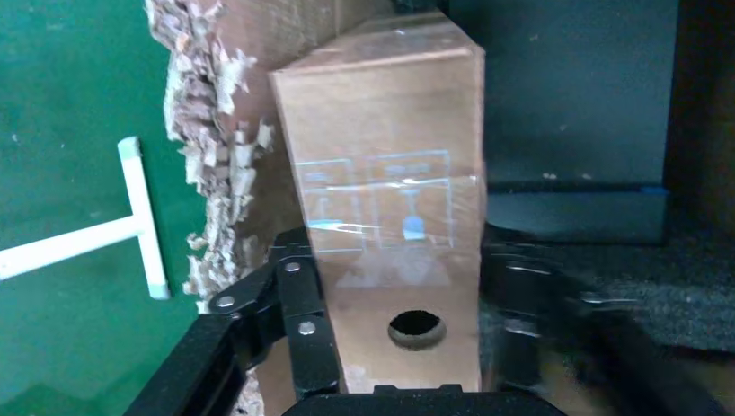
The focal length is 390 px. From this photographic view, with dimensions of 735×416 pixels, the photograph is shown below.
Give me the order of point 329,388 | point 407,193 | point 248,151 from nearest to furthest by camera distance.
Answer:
point 329,388
point 407,193
point 248,151

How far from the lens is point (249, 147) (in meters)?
0.173

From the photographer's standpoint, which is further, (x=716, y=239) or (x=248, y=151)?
(x=716, y=239)

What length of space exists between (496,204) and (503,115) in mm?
74

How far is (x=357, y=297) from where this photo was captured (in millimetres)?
133

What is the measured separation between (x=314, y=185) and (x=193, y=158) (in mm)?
75

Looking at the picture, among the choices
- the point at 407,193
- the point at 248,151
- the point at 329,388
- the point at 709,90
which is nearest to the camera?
the point at 329,388

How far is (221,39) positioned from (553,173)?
27.4cm

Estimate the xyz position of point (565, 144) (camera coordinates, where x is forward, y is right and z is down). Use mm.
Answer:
(316, 161, -52)

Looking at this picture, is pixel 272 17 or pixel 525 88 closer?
pixel 272 17

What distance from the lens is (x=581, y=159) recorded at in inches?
12.40

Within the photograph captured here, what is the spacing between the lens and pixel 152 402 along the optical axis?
0.078 m

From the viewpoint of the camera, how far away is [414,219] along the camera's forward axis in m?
0.120

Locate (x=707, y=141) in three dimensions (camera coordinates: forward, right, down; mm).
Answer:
(286, 253, -49)

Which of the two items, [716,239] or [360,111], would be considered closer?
[360,111]

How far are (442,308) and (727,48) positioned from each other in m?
0.302

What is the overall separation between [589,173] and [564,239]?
0.057m

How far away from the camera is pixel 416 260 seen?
126mm

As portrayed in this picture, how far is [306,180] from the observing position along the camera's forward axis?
0.387ft

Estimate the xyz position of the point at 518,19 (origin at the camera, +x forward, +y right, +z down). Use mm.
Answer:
(304, 119, -148)

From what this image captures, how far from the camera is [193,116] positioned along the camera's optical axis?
16.1 centimetres

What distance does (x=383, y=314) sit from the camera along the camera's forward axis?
13.5cm

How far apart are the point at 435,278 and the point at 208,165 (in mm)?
107
